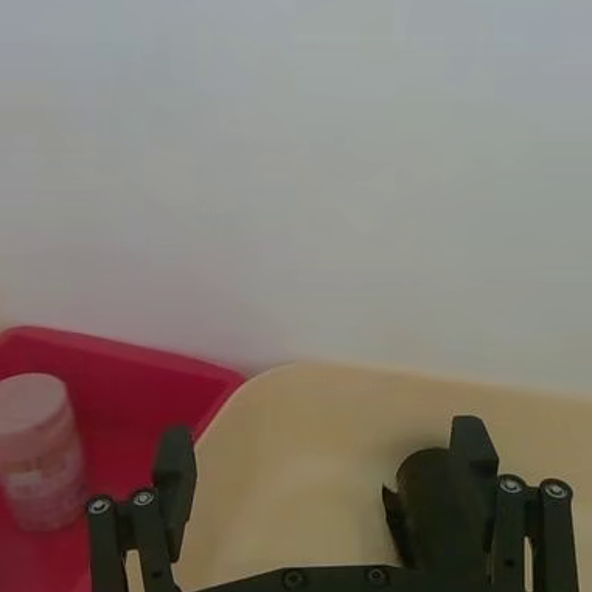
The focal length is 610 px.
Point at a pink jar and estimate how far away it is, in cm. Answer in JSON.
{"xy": [20, 420], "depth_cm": 31.3}
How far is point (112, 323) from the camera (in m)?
0.410
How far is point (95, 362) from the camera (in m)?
0.393
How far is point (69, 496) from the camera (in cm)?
34.2
